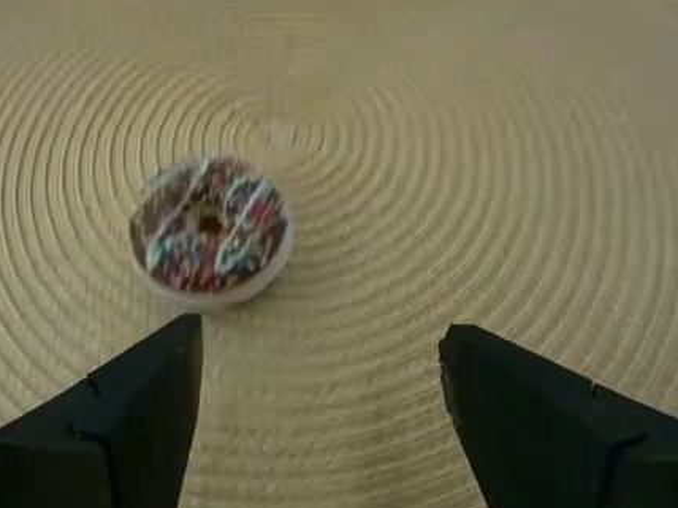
<question>How much jaw opening does the tiny brown donut located at (209, 220) require in millimetres? Roughly is fine. Return JSON.</question>
<answer>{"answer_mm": 47}</answer>
